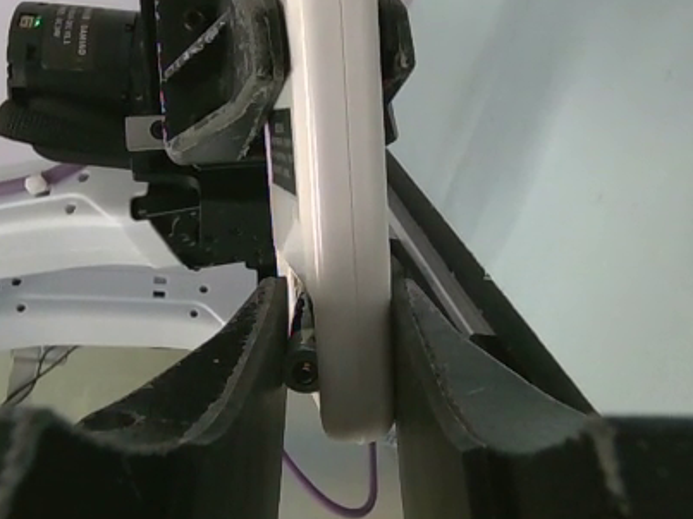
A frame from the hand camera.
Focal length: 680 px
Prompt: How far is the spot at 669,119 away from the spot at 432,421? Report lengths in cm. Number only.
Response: 33.0

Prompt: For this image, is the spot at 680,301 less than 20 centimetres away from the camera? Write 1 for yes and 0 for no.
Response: 0

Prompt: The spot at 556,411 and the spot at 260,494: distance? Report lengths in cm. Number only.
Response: 4.1

